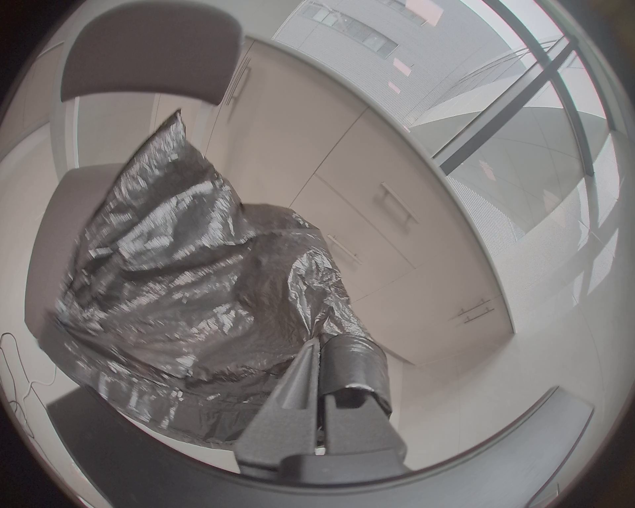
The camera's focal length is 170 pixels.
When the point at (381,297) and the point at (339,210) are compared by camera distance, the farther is the point at (381,297).
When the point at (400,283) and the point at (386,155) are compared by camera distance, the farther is the point at (400,283).
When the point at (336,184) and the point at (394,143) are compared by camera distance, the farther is the point at (336,184).
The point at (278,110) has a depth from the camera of 366 mm.
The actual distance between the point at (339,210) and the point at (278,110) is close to 333 mm.
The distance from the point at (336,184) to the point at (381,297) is 469 mm.
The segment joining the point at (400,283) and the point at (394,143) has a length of 464 mm.
